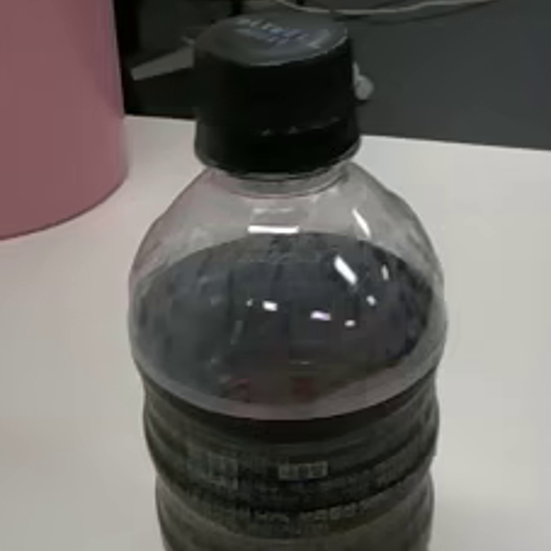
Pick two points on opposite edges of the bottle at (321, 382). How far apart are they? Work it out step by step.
Real span ~ 6.1 cm
Endpoints: (141, 382), (435, 382)
Span in the image = 435 - 141 = 294 px
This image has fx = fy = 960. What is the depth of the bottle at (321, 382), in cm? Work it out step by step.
Depth = focal length * real span / span in the image = 960 * 6.1 / 294 = 19.9 cm
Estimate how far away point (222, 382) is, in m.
0.182
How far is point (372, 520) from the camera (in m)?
0.204
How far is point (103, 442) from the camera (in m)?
0.352
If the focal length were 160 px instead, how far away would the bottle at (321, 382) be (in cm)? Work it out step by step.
Depth = focal length * real span / span in the image = 160 * 6.1 / 294 = 3.3 cm
